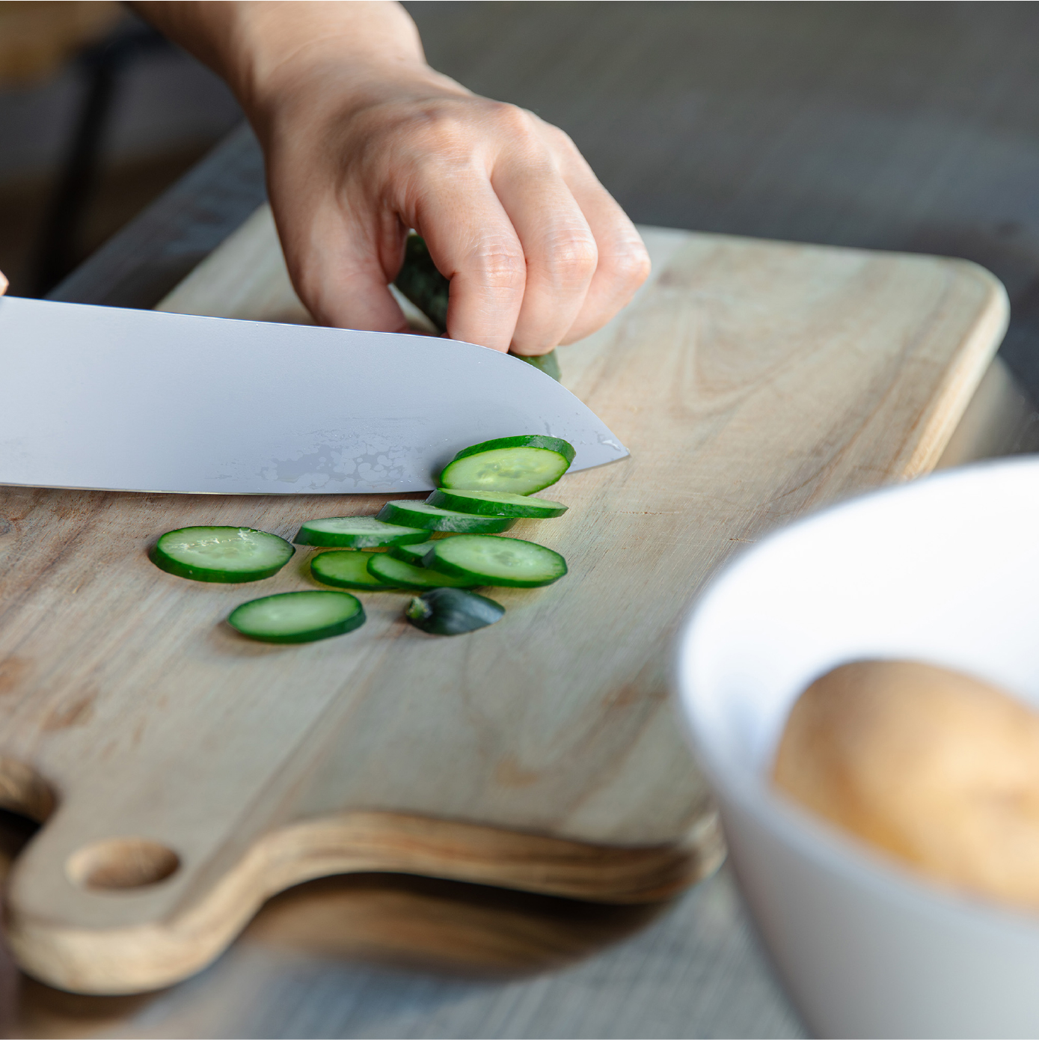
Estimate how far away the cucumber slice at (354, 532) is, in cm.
92.1
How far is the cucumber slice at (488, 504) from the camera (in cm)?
92.7
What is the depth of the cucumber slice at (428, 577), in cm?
90.7
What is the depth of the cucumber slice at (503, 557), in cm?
90.6
